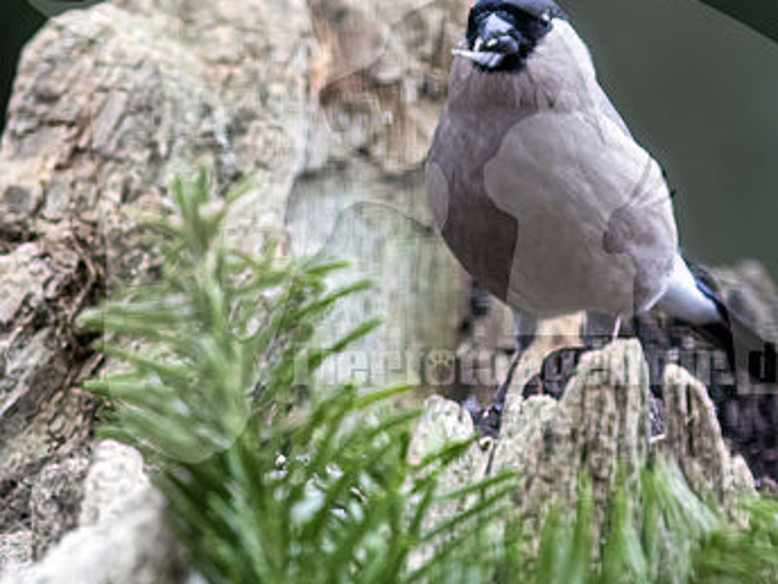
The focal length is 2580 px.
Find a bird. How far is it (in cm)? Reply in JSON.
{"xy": [557, 184], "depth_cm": 76.3}
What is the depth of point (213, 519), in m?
0.55
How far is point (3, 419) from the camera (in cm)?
77.5
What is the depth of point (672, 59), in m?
0.82
